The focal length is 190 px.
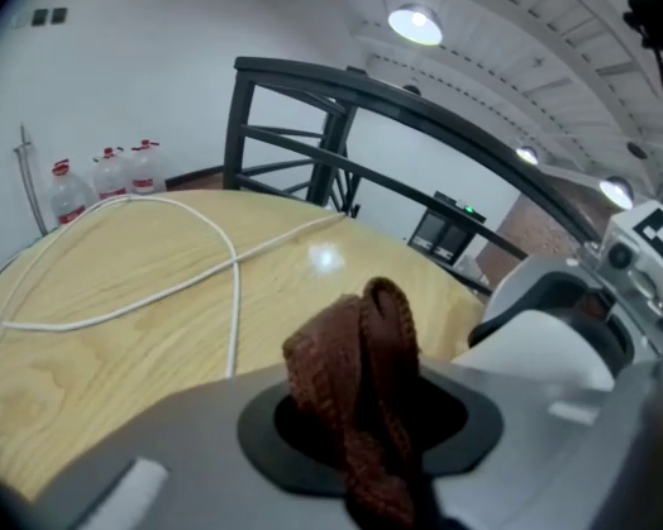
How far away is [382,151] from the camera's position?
3689 millimetres

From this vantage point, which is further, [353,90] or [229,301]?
[353,90]

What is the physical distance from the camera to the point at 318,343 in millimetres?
67

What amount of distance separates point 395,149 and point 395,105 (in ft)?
13.406

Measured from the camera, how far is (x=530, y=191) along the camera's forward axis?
0.314 m

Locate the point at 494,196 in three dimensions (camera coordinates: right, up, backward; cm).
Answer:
(375.9, 161.8, -335.3)

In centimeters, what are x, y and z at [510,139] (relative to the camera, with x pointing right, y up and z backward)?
(386.0, 281.4, -262.4)

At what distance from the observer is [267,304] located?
142mm

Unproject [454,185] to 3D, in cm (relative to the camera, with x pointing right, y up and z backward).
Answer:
(276.5, 183.6, -358.3)

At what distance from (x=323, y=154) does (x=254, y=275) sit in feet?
1.506

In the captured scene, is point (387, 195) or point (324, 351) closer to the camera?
point (324, 351)

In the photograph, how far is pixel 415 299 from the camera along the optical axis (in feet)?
0.637

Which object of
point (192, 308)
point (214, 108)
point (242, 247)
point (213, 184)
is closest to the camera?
point (192, 308)

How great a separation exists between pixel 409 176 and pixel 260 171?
13.124 feet

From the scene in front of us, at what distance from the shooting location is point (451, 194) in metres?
3.696

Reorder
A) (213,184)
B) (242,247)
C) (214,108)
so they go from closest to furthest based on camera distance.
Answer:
(242,247), (214,108), (213,184)

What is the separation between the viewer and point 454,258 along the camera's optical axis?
4.231m

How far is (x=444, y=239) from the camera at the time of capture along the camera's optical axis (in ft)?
14.026

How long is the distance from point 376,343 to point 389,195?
429.0cm

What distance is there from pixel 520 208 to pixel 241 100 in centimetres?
537.0

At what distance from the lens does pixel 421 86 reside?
283.9 cm

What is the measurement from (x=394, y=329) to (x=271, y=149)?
7.971 ft

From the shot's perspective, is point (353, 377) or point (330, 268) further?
point (330, 268)
